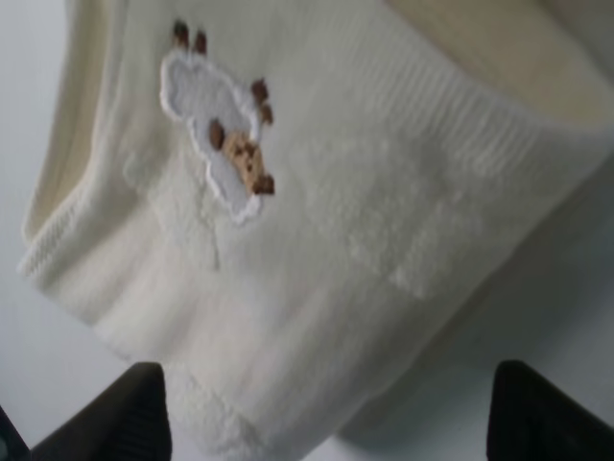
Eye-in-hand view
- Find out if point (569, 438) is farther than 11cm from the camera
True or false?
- false
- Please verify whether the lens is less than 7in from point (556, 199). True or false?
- true
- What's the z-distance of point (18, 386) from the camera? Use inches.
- From where the picture was taken, point (18, 386) is about 20.0in away.
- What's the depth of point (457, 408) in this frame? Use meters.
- Point (457, 408) appears at a camera distance of 0.150m.
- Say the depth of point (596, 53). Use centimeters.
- The distance between the lens and point (596, 53) is 10.7cm.
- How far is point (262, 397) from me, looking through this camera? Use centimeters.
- The camera sees point (262, 397) at a depth of 15.1cm.
